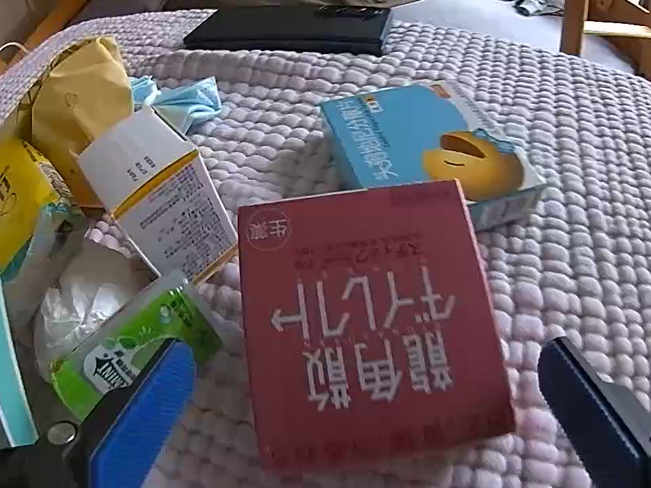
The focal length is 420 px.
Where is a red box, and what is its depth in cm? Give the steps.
Pixel: (369, 323)
Opposite edges: (244, 343), (493, 307)
Size in the image = √((493 - 244)² + (343 - 307)²) = 252 px
Real size ≈ 7.7 cm
Distance from the camera = focal length × real size / size in the image = 420 × 7.7 / 252 = 12.8 cm
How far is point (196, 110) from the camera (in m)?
0.221
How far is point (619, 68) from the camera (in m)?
1.107
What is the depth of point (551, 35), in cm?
125.1
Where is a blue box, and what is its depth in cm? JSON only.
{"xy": [430, 146], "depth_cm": 18.9}
